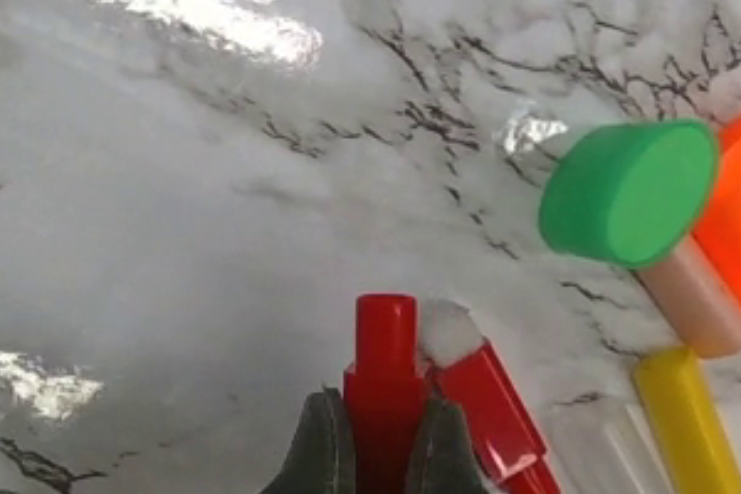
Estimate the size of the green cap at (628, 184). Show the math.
True span ≈ 2.3 cm
Edge pixels: (611, 264), (642, 124)
Apparent span = √((642 − 611)² + (264 − 124)²) = 143 px
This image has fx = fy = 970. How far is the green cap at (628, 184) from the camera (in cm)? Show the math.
Distance = focal length × true span ÷ apparent span = 970 × 2.3 ÷ 143 = 15.6 cm
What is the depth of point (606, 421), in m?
0.18
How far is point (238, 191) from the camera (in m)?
0.17
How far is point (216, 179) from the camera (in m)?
0.17
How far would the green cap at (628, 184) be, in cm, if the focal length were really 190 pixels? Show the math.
Distance = focal length × true span ÷ apparent span = 190 × 2.3 ÷ 143 = 3.1 cm
